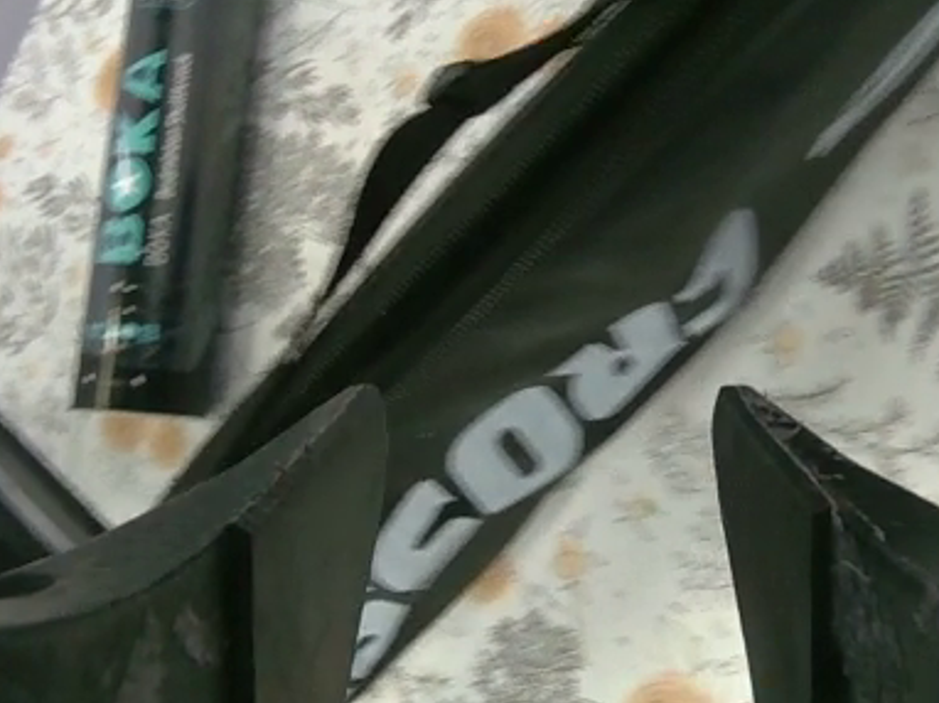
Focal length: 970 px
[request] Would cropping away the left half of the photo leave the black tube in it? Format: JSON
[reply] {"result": "no"}
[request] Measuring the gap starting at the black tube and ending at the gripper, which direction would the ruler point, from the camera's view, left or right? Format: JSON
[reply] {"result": "right"}
